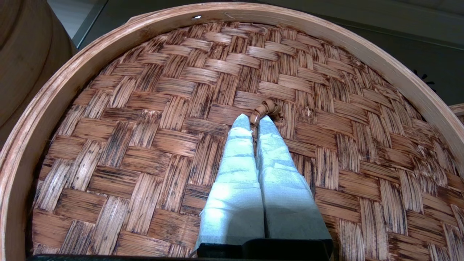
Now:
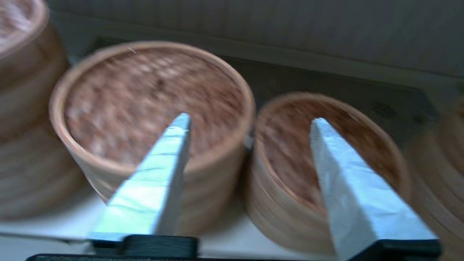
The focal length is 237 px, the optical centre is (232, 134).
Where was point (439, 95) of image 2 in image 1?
out of view
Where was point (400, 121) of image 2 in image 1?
out of view
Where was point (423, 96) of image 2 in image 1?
out of view
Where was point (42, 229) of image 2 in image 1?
out of view
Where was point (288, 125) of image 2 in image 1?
out of view
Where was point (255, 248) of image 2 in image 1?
out of view
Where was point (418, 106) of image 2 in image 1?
out of view
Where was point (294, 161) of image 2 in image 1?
out of view
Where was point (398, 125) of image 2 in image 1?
out of view
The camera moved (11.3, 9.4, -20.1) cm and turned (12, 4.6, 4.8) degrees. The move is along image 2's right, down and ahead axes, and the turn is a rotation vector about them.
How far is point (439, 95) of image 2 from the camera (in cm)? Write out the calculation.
Match in image 1: out of view, so can't triangulate
Depth by eye: about 79.3 cm
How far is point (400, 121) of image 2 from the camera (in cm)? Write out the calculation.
Match in image 1: out of view, so can't triangulate
Depth by eye: about 70.1 cm
